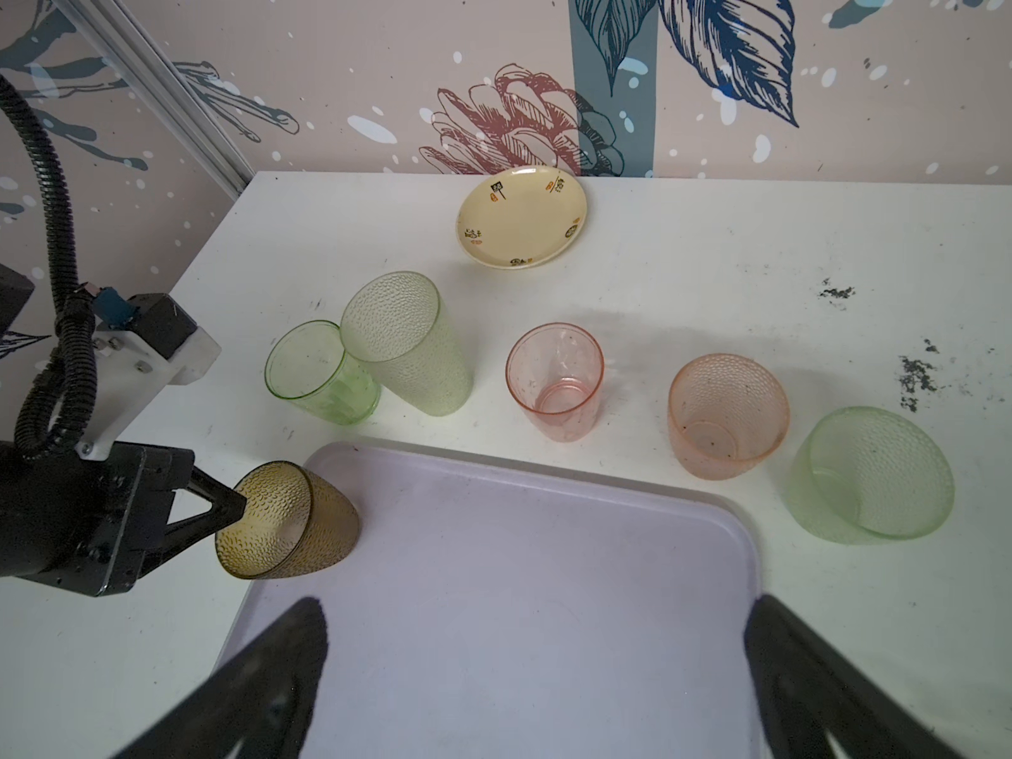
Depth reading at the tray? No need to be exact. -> Close to 12 inches.
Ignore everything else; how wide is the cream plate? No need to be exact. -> Somewhere near 6 inches.
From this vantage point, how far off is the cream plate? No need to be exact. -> Close to 20 inches.
